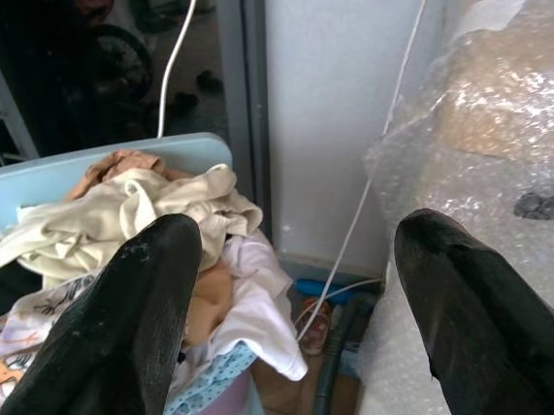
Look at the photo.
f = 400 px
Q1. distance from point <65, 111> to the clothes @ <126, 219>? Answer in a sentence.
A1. Point <65, 111> and the clothes @ <126, 219> are 870mm apart.

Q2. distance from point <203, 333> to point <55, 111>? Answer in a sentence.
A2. Point <203, 333> and point <55, 111> are 963mm apart.

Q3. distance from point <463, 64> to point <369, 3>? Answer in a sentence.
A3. Point <463, 64> and point <369, 3> are 522mm apart.

